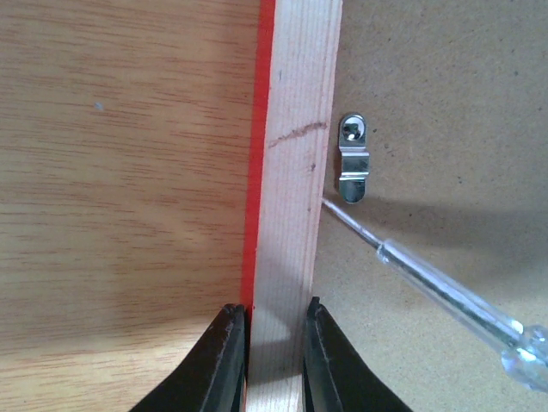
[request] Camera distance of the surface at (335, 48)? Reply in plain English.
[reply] 2.9 in from the camera.
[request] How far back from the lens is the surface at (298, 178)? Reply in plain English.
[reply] It's roughly 3.1 in from the lens.
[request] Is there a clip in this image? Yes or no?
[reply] yes
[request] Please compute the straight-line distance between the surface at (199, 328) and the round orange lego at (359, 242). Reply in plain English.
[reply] There isn't a round orange lego in this view.
